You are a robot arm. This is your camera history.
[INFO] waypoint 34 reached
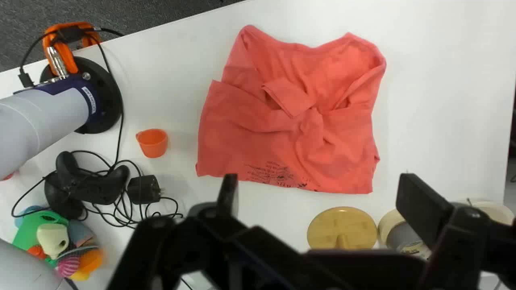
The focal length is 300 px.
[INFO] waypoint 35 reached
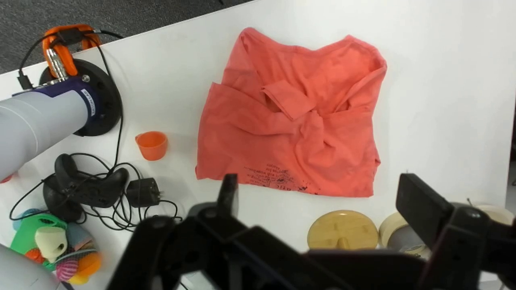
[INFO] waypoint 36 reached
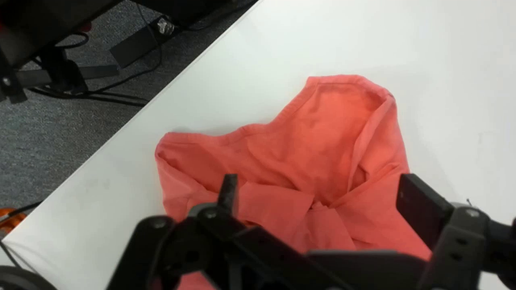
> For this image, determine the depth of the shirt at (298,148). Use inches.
The depth is 14 inches.
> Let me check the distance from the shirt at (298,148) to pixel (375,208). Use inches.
That's roughly 5 inches.
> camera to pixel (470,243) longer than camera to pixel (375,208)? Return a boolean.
False
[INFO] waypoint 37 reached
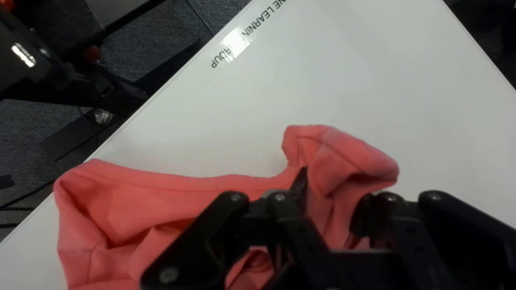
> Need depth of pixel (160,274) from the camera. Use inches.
3 inches, roughly.
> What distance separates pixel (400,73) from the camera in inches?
About 11 inches.
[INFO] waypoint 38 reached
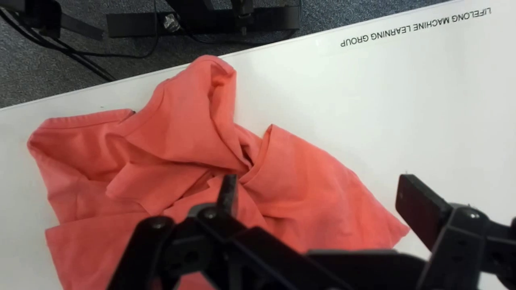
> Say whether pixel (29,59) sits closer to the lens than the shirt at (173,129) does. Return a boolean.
False
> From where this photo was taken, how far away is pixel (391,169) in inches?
Pixel (391,169) sits about 13 inches away.
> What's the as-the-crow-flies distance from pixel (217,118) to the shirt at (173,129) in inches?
Just about 2 inches.
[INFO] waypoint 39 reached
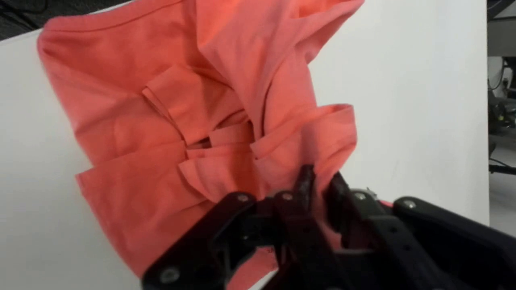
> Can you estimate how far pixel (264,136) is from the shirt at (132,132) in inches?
Around 5 inches, point to point.
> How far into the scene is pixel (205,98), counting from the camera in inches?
Pixel (205,98) sits about 10 inches away.
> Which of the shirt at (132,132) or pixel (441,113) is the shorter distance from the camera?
The shirt at (132,132) is closest.
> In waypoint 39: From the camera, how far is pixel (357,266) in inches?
Roughly 4 inches from the viewpoint.
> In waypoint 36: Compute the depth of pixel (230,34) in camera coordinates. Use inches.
It's roughly 12 inches from the lens.
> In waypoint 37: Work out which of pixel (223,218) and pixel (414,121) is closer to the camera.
Pixel (223,218) is nearer the lens.
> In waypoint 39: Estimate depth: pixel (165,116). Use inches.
I'd estimate 10 inches.
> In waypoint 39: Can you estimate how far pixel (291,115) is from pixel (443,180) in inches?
Around 15 inches, point to point.
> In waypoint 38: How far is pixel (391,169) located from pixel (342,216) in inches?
Somewhere around 3 inches.
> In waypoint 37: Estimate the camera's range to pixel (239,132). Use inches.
Depth: 11 inches.
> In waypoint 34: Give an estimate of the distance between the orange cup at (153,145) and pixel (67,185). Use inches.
The distance is about 9 inches.
